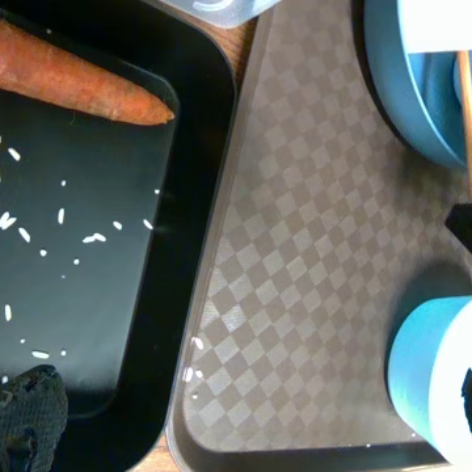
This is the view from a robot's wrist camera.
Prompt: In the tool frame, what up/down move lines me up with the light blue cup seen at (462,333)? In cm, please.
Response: down 10.6

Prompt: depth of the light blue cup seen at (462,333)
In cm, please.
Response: 27.6

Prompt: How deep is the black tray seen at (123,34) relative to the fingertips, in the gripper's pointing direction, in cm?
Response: 12.8

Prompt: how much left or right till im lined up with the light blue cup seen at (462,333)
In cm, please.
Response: right 13.0

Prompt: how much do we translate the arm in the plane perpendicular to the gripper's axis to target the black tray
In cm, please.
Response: left 5.8, up 7.0

